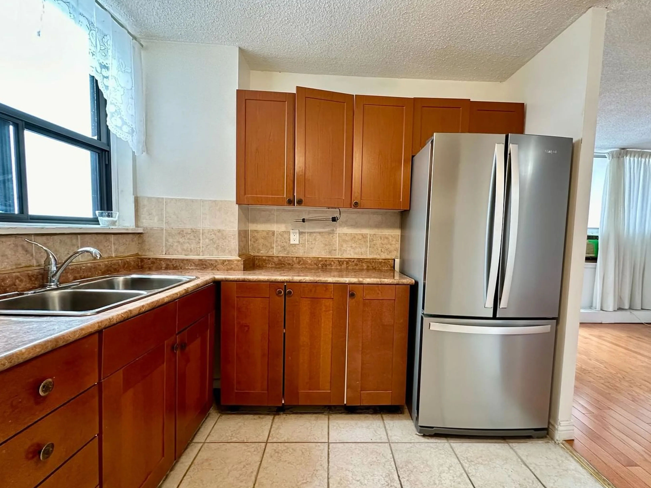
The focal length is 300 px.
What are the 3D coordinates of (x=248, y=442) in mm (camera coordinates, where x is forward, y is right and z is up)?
(1701, -434, -1148)

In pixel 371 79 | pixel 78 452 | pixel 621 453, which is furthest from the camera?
pixel 371 79

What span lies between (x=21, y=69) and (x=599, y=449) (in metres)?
3.72

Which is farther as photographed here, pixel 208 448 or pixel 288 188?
pixel 288 188

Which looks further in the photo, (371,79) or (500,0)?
(371,79)

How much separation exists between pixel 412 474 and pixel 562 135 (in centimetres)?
211

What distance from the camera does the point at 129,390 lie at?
3.73ft

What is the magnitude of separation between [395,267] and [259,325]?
120 cm

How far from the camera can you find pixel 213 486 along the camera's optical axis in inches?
55.1

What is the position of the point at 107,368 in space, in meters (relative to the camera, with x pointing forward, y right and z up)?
(1.02, -0.72, -0.42)

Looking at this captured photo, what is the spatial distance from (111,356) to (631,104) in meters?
4.29

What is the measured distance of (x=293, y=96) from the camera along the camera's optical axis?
2123 mm

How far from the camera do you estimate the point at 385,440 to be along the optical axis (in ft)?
5.58

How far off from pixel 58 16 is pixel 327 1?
1.49 metres

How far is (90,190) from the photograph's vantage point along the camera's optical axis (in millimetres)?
2120

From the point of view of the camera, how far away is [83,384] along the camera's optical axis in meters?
0.93

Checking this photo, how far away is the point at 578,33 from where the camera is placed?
1.64 metres

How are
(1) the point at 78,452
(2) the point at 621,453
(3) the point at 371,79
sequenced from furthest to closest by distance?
(3) the point at 371,79
(2) the point at 621,453
(1) the point at 78,452

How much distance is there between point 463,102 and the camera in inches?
85.0

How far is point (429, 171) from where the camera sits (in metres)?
1.72

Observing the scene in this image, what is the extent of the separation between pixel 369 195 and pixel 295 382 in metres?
1.39

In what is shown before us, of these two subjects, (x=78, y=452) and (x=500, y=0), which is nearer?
(x=78, y=452)

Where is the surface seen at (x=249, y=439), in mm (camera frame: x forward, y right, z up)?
(1723, -433, -1149)
